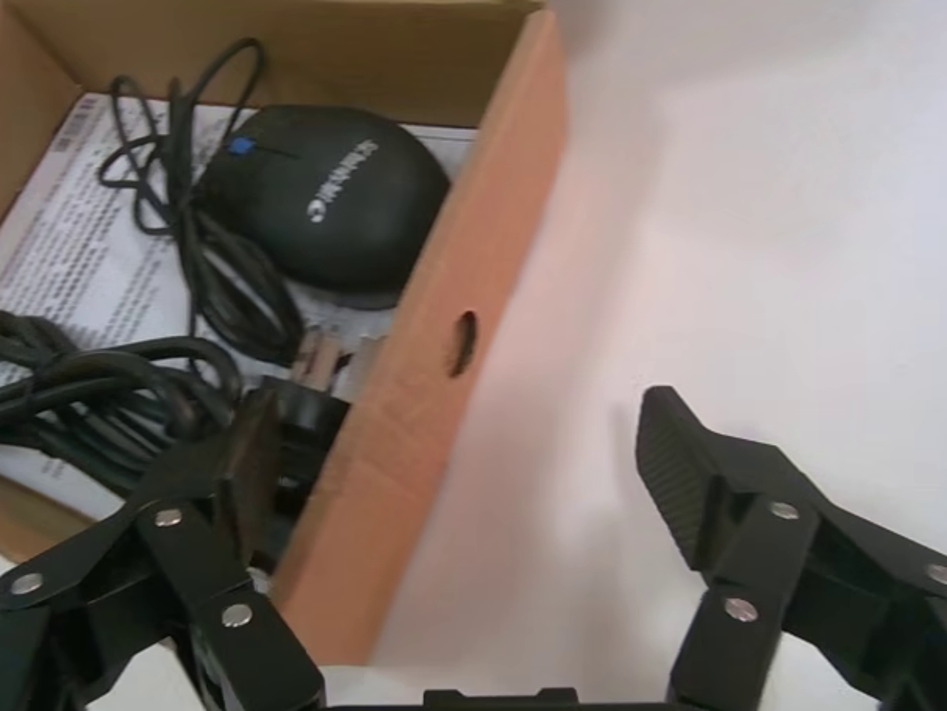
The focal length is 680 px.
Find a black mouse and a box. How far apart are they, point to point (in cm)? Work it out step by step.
Black mouse: at (324, 183), depth ≈ 20.1 cm
Box: at (439, 63), depth ≈ 21.5 cm
Offset across the image ≈ 5.5 cm
Depth offset = 21.5 - 20.1 = 1.4 cm
Total distance = √(offset across the image² + depth offset²) = √(5.5² + 1.4²) = 5.7 cm
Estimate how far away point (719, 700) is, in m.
0.071
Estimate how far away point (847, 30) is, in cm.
20.1
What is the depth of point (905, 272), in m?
0.174
